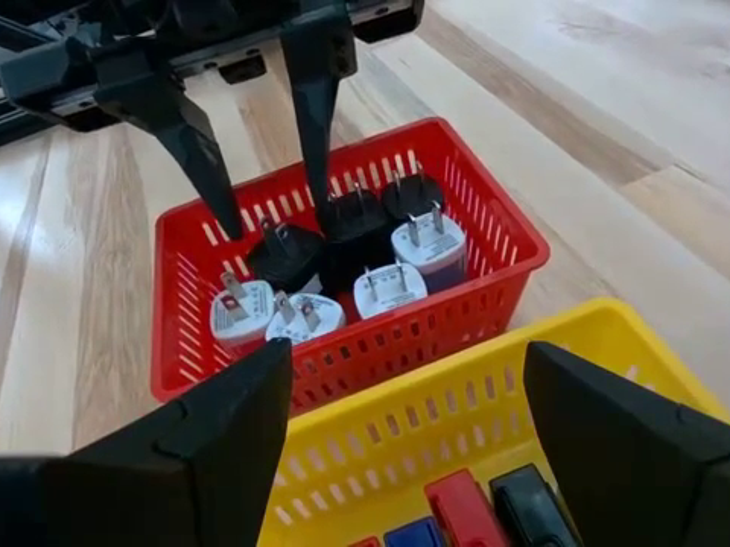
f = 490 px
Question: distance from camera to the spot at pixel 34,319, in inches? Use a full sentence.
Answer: The range from the camera to the spot at pixel 34,319 is 12.0 in.

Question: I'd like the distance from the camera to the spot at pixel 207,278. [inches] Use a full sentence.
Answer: The spot at pixel 207,278 has a depth from the camera of 9.9 in.

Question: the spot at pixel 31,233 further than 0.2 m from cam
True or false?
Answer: true

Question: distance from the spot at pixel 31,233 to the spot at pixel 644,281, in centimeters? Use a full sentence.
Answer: The estimated distance from the spot at pixel 644,281 to the spot at pixel 31,233 is 41.0 cm.

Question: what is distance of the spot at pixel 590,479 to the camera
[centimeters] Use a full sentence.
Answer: The estimated depth of the spot at pixel 590,479 from the camera is 8.1 cm.

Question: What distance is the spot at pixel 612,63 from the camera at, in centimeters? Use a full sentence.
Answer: The z-distance from the camera to the spot at pixel 612,63 is 35.5 cm.

